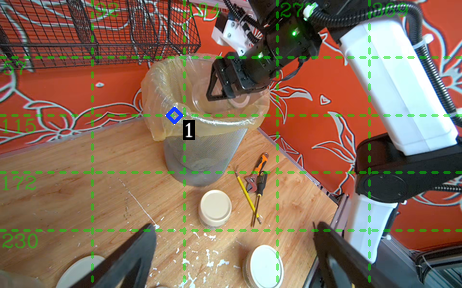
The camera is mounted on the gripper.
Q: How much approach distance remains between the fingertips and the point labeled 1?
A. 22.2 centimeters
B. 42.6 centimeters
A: A. 22.2 centimeters
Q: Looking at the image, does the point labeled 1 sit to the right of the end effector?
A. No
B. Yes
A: A. No
